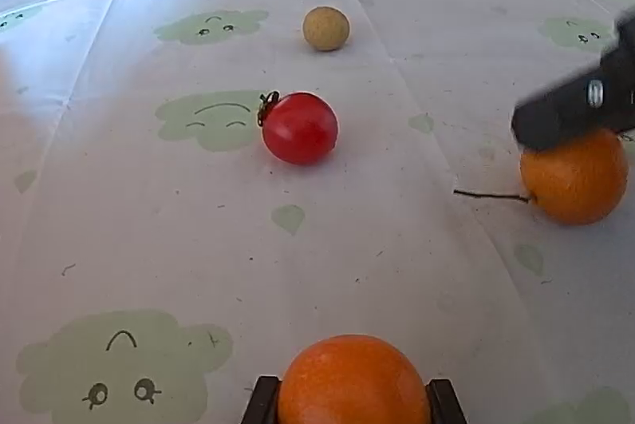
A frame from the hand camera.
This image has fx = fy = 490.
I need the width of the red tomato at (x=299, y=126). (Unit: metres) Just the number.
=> 0.03
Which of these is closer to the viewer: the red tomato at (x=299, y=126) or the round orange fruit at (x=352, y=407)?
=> round orange fruit
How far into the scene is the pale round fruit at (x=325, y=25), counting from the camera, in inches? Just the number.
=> 9
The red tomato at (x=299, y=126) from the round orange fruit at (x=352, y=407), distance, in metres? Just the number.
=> 0.11
